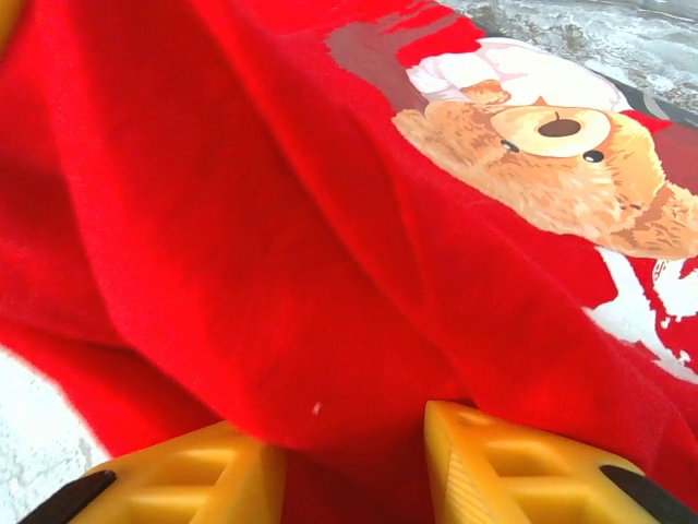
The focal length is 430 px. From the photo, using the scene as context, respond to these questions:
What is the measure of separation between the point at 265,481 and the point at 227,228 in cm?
4.5

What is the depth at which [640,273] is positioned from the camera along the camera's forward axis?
0.156m

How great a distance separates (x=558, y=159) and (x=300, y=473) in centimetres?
18.0

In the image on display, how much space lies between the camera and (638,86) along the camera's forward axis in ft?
0.902

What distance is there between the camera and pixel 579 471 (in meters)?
0.062

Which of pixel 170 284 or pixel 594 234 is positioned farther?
pixel 594 234

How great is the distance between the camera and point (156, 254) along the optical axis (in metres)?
0.074

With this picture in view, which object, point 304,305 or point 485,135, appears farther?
point 485,135

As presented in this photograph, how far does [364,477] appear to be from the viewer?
86 mm

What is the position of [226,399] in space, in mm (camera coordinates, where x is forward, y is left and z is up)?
(76, 22, -24)

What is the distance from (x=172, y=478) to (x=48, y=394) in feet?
0.699

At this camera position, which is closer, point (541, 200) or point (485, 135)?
point (541, 200)

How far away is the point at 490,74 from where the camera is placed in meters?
0.246

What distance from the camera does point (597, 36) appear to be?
30.2 cm

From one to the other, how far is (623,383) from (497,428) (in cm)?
2.4

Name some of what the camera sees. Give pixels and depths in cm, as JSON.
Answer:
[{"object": "pale marbled table", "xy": [611, 33], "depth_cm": 30.2}, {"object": "inside-out t-shirt", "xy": [218, 218], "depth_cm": 7.7}]

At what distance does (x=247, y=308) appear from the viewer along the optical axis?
7.6 cm

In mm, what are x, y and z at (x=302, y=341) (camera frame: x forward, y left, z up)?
(78, 9, -14)
